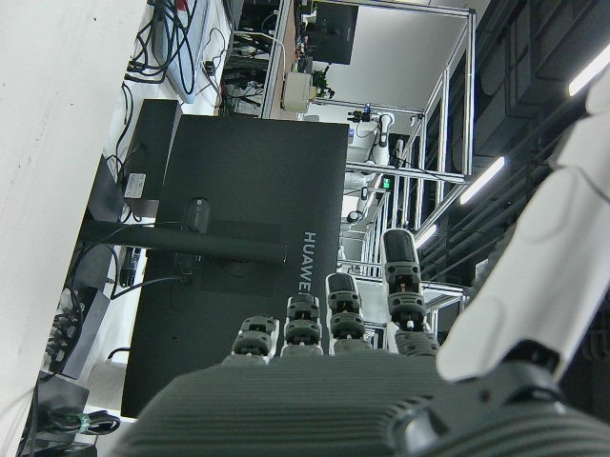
### Where along the depth axis is pixel [77, 27], counting from the camera? Tell me briefly.
The z-distance from the camera to pixel [77, 27] is 19.8 inches.

### Work out how far pixel [50, 403] is from the camera's viewpoint. Tell me briefly.
The picture puts pixel [50, 403] at a depth of 24.3 inches.

### Pixel [83, 75] is further than pixel [304, 442] by how much? Use a full sentence.
Along the optical axis, pixel [83, 75] is offset behind pixel [304, 442] by 17.2 inches.

### Guess how far pixel [111, 395] is from the lens. Use a full sentence.
From the viewpoint of this photo, pixel [111, 395] is 30.9 inches away.

### Can you tell how far pixel [37, 182] is from the camera? Tell me briefly.
In camera coordinates, pixel [37, 182] has a depth of 18.4 inches.

### Pixel [248, 342] is less than 14 inches from camera, true? (Y/N)
Y

### Please determine how far apart pixel [37, 182] and pixel [248, 342] are. Use a full sentence.
Taking depth into account, pixel [37, 182] and pixel [248, 342] are 15.4 inches apart.

